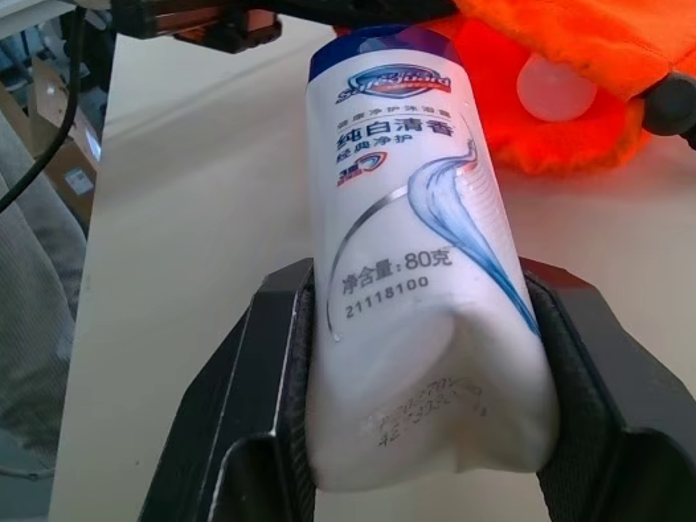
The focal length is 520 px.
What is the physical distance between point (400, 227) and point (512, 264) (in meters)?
0.02

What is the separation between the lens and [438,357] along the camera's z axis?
0.205 ft

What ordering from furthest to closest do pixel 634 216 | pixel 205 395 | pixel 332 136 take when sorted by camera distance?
1. pixel 634 216
2. pixel 332 136
3. pixel 205 395

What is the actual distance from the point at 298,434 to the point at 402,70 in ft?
0.23

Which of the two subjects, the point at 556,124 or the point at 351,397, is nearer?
the point at 351,397

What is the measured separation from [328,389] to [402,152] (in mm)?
38

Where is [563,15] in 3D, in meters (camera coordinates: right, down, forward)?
(0.053, -0.060, 0.124)

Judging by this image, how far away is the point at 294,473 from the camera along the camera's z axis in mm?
61

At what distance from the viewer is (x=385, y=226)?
72mm

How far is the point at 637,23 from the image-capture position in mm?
130

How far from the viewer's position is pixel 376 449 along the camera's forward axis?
2.63 inches

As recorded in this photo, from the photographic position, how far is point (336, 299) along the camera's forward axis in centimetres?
7.1

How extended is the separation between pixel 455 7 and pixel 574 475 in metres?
0.12

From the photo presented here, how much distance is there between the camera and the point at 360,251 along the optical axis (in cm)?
7.2

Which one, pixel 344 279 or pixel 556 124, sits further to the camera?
pixel 556 124

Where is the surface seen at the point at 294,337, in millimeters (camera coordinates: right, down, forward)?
(-7, 10, 69)

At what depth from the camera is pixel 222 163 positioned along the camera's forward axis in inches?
8.60

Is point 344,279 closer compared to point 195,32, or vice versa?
point 344,279

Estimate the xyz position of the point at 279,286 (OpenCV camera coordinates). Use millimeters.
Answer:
(-10, 4, 78)

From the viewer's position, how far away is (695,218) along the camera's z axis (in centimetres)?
12.8

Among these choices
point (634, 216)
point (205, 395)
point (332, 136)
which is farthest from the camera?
point (634, 216)

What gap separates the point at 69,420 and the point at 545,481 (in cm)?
12.2

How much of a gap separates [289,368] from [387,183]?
3.1 centimetres
